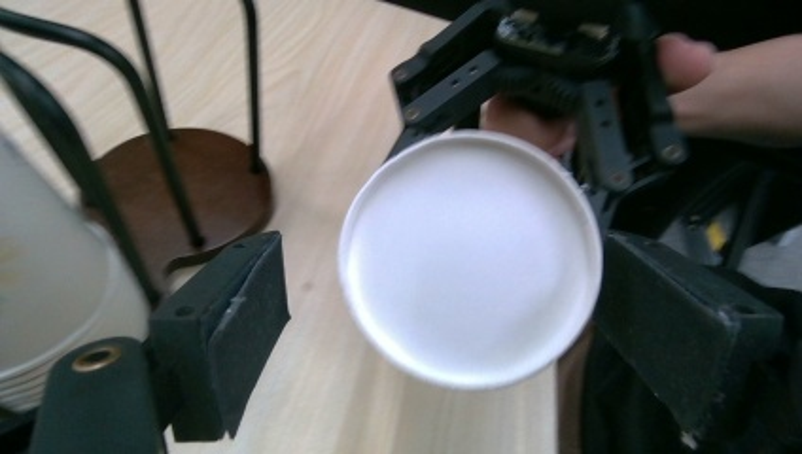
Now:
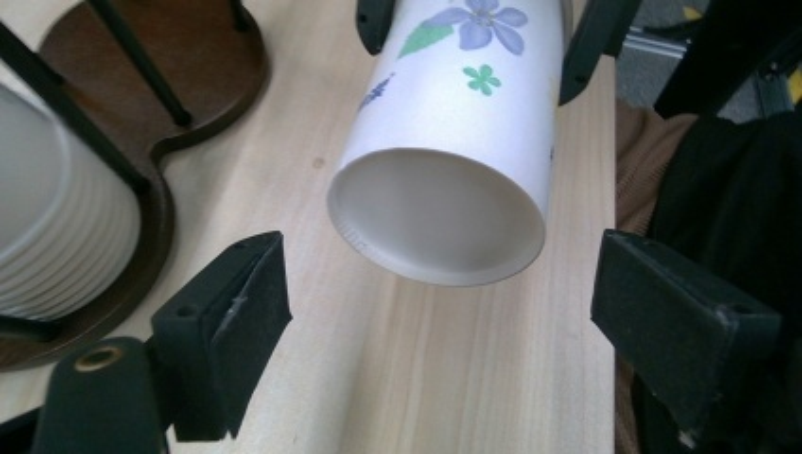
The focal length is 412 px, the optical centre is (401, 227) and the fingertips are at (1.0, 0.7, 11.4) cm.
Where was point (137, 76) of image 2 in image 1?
[165, 201]
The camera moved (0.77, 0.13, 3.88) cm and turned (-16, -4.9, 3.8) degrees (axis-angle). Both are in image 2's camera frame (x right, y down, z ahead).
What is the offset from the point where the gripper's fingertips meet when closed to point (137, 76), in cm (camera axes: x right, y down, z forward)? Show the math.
Same point in image 1: (165, 201)
Lens distortion: small
Corrected for the turn = (165, 201) rotated by (16, 4.9, -3.8) degrees = (194, 99)
Disparity in x = 194 - 137 = 57 px
Pixels from centre = 194 - 401 = -207 px
Depth = (focal length * move right - pixels from centre * move ahead) / disparity = (412 * 0.77 - (-207) * 3.88) / 57 = (317.24 - (-803.16)) / 57 = 1120.4 / 57 = 19.7 cm
Right of the camera ≈ -12.8 cm
Down from the camera ≈ -7.3 cm
From the fingertips = (right, down, depth) - fingertips = (-12.8, -7.3, 19.7) - (1.0, 0.7, 11.4) = (-13.8, -8.0, 8.3) cm
Would the fingertips close on that exact spot? no
